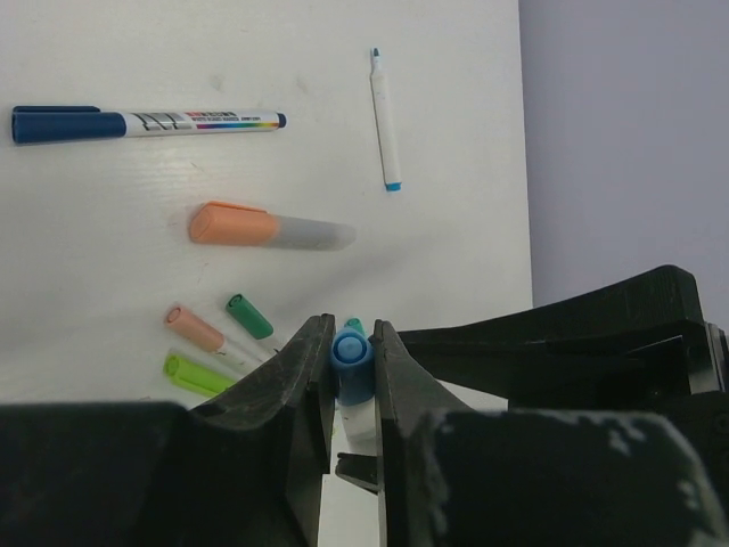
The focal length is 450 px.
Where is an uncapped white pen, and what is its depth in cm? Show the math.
Position in the image: (385, 120)
Edge pixels: (374, 48), (394, 190)
Span in pixels = √((394 - 374)² + (190 - 48)²) = 143 px
Physical span ≈ 11.1 cm
Distance = focal length · physical span / span in pixels = 450 · 11.1 / 143 = 34.9 cm
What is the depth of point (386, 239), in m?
0.38
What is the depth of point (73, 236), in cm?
19.0
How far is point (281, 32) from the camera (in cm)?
27.6
